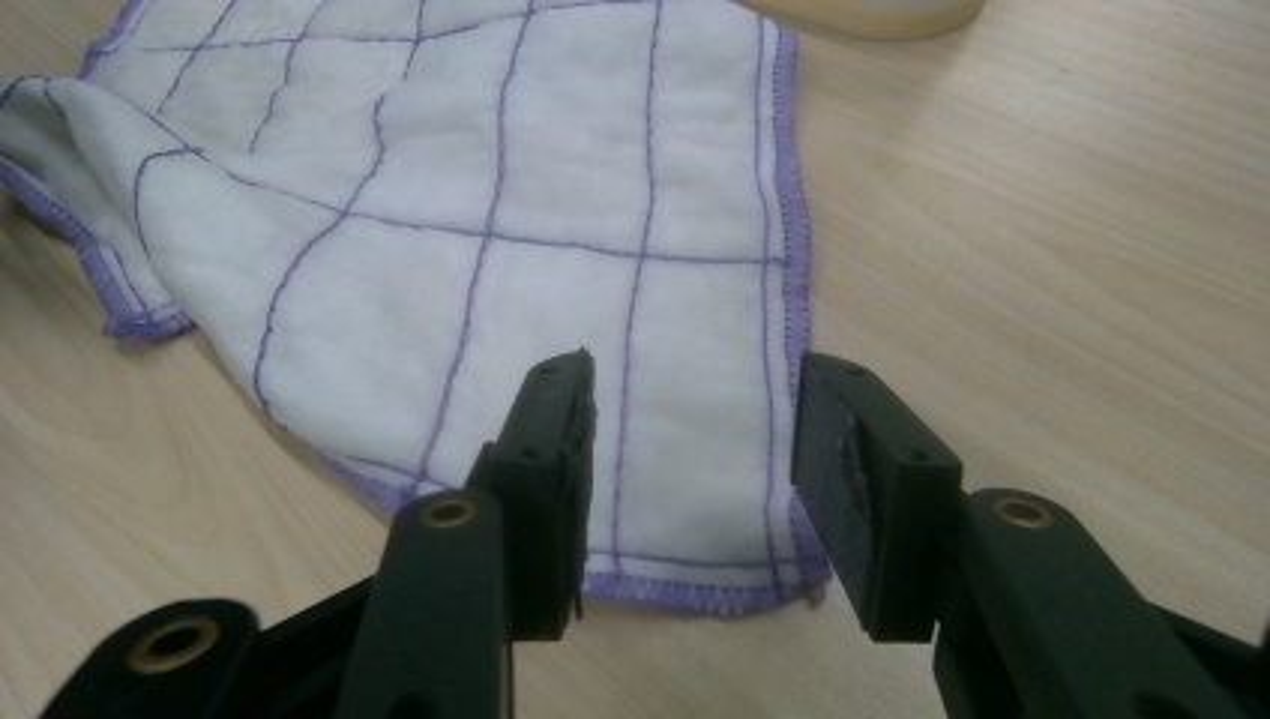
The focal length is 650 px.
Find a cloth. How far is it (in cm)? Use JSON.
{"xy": [435, 190], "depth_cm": 19.9}
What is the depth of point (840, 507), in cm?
8.6
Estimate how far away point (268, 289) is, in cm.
17.7
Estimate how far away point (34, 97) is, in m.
0.20
